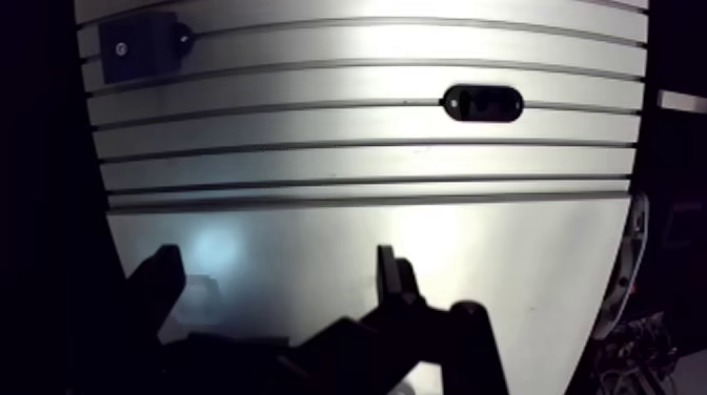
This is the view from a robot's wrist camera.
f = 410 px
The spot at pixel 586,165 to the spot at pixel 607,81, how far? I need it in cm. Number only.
12.5
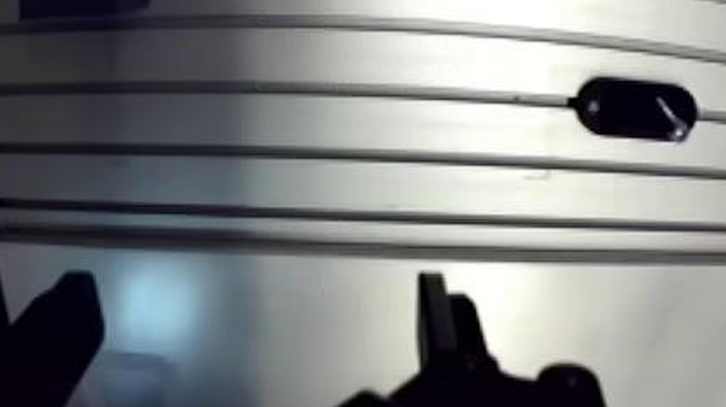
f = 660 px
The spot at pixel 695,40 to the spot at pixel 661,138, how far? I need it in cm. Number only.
8.6
